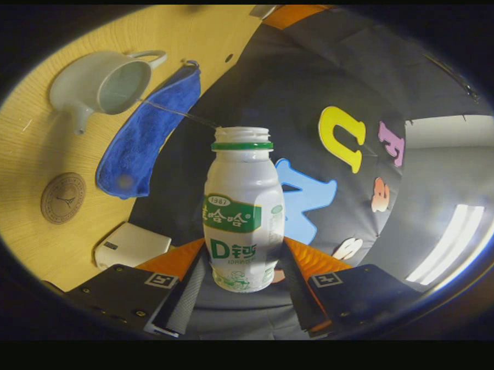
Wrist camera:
<question>please estimate depth for the green label near (233, 217)
In cm, please. No need to be exact.</question>
<answer>10 cm</answer>
<question>Estimate the actual length of the green label near (233, 217). In cm, please. No need to be exact.</question>
<answer>4 cm</answer>
